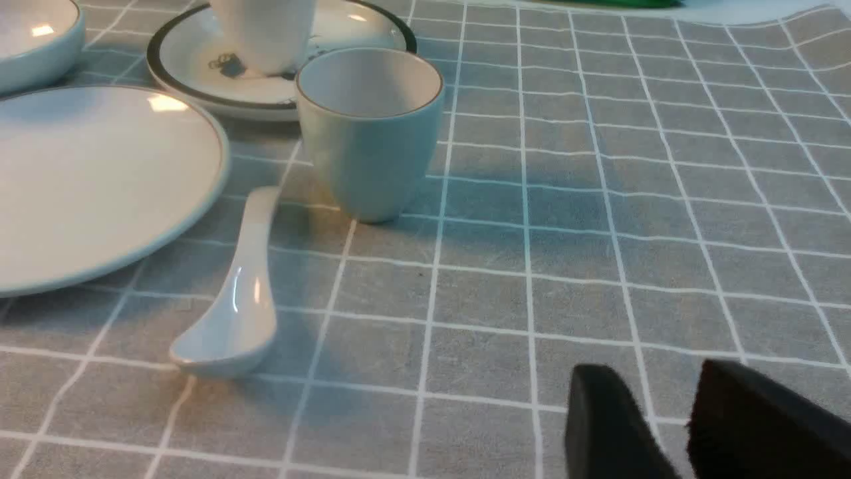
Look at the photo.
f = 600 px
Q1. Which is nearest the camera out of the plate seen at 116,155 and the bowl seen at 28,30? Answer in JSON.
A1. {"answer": "plate"}

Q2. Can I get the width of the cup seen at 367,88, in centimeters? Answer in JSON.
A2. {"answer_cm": 6.8}

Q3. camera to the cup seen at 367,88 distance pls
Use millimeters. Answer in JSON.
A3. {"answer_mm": 335}

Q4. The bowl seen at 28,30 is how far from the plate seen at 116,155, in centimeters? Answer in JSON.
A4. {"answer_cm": 22.0}

